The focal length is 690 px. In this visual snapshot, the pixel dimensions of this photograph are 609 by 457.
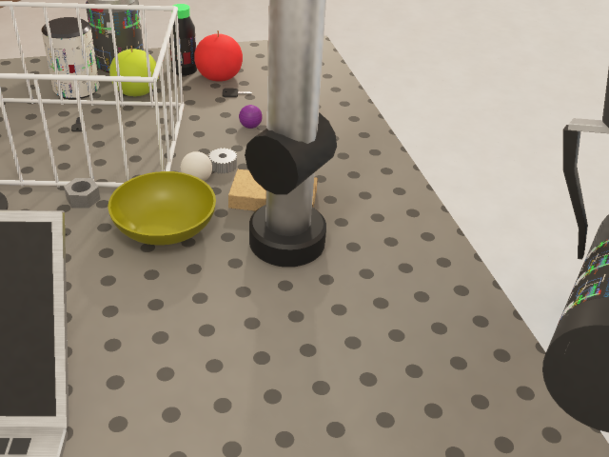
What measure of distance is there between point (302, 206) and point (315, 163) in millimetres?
61

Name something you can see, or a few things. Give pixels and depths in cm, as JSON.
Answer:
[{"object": "ball", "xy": [197, 165], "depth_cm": 90.9}, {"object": "can", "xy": [70, 55], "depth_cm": 104.9}, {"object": "bowl", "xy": [162, 207], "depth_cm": 88.7}]

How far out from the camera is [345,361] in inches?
27.99

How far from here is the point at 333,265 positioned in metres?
0.82

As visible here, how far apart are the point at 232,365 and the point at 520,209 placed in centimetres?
196.8

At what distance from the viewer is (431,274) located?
0.82 metres

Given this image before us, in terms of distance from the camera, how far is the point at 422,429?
0.65 meters

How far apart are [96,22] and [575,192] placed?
0.83 metres

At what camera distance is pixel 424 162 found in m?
2.68

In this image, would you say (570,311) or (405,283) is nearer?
(570,311)

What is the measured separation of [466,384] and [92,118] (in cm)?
69.0

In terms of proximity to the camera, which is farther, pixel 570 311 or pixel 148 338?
pixel 148 338

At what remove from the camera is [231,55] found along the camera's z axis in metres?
1.12

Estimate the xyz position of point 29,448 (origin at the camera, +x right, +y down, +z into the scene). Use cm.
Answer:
(-24.2, 19.4, 59.8)

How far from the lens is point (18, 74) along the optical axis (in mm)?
811

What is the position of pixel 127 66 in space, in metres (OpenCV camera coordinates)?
(-0.276, -0.253, 1.065)

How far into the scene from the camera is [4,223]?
0.59m

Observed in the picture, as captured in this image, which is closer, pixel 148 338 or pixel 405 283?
pixel 148 338
